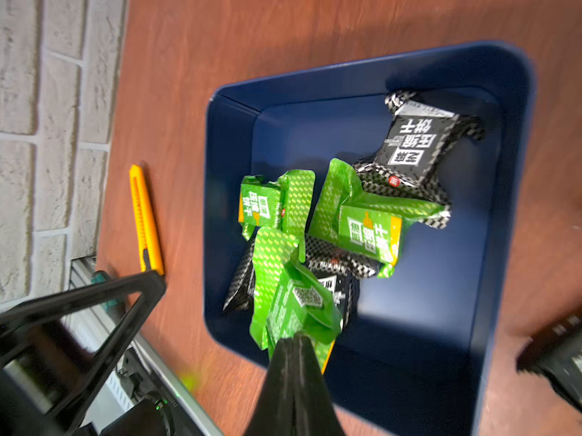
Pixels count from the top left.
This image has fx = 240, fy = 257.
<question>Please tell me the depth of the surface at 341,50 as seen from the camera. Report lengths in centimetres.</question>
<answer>That's 18.1 centimetres.</answer>
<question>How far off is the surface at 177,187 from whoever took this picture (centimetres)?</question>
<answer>Looks like 30.0 centimetres.</answer>
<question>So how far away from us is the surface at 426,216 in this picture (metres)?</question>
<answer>0.146 metres, roughly.</answer>
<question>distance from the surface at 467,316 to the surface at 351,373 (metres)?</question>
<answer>Best guess: 0.084 metres.</answer>
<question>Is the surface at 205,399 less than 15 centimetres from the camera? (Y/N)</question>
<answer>N</answer>
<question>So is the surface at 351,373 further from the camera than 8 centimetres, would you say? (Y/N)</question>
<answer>Y</answer>
